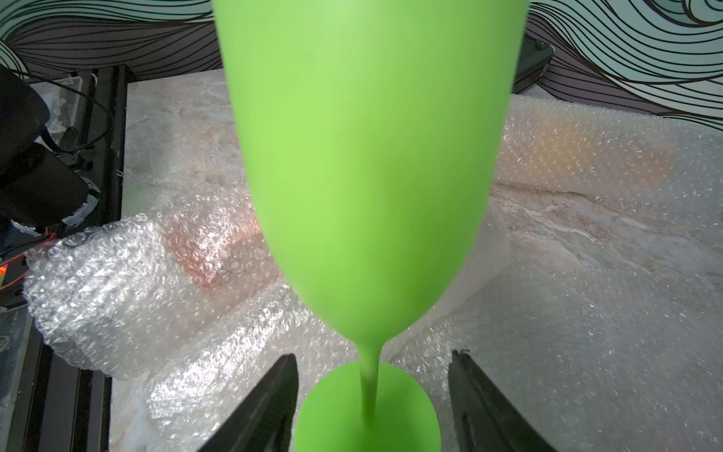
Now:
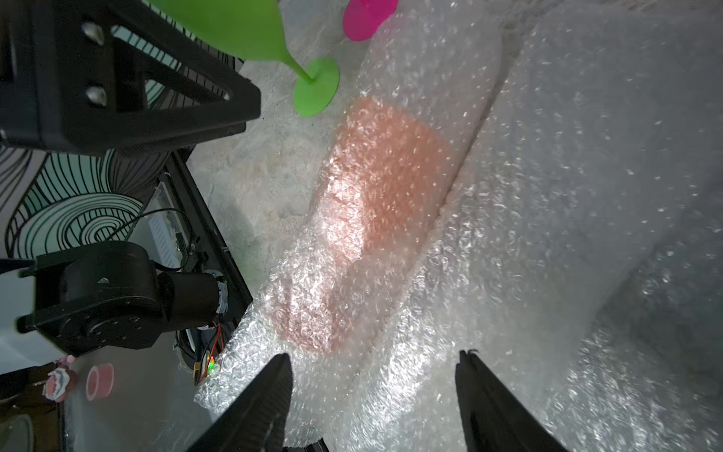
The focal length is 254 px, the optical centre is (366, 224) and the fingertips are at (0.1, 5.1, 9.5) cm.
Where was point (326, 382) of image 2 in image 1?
[184, 311]
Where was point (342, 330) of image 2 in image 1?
[230, 270]
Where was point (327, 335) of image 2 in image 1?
[217, 266]
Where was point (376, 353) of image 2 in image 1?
[248, 304]
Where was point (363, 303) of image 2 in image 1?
[260, 261]
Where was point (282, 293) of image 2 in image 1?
[197, 213]
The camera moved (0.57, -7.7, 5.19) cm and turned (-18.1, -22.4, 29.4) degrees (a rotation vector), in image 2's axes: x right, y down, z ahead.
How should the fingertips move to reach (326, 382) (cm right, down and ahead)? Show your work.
Same point in image 1: (184, 311)
Lens distortion: small
Corrected for the turn = (184, 311) rotated by (18.1, 22.4, -29.4) degrees = (343, 263)
Parallax in y = 263 − 382 = -119 px
Pixels from centre = 263 − 224 = 39 px
Depth = (focal length × move down − pixels from centre × move ahead) / parallax = (254 × (-7.7) − 39 × 5.19) / (-119) = (-1955.8 − 202.41) / (-119) = -2158.21 / (-119) = 18.1 cm
Right of the camera ≈ -2.9 cm
Down from the camera ≈ 10.5 cm
From the fingertips = (right, down, depth) − fingertips = (-2.9, 10.5, 18.1) − (0.1, 5.1, 9.5) = (-3.0, 5.4, 8.6) cm
Would the fingertips close on that exact spot? no
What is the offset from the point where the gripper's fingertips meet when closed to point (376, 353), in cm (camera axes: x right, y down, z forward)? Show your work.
Same point in image 1: (248, 304)
Lens distortion: small
Corrected for the turn = (248, 304) rotated by (18.1, 22.4, -29.4) degrees = (383, 239)
Parallax in y = 239 − 353 = -114 px
Pixels from centre = 239 − 224 = 15 px
Depth = (focal length × move down − pixels from centre × move ahead) / parallax = (254 × (-7.7) − 15 × 5.19) / (-114) = (-1955.8 − 77.85) / (-114) = -2033.65 / (-114) = 17.8 cm
Right of the camera ≈ 0.7 cm
Down from the camera ≈ 8.5 cm
From the fingertips = (right, down, depth) − fingertips = (0.7, 8.5, 17.8) − (0.1, 5.1, 9.5) = (0.6, 3.4, 8.3) cm
Would the fingertips close on that exact spot? no
